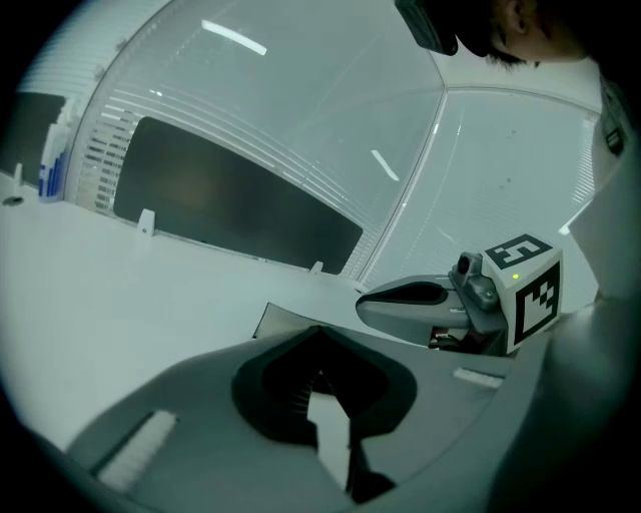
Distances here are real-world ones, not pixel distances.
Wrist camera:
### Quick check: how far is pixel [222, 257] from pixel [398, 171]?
Looks like 814 mm.

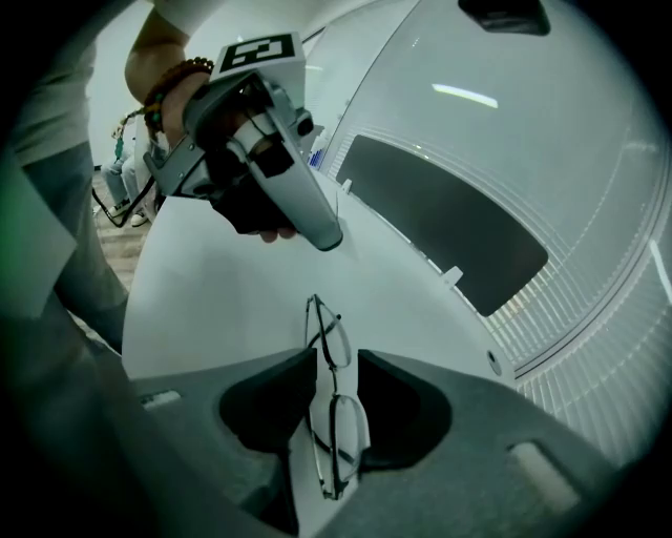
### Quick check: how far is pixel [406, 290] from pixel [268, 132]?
Looks like 328 mm.

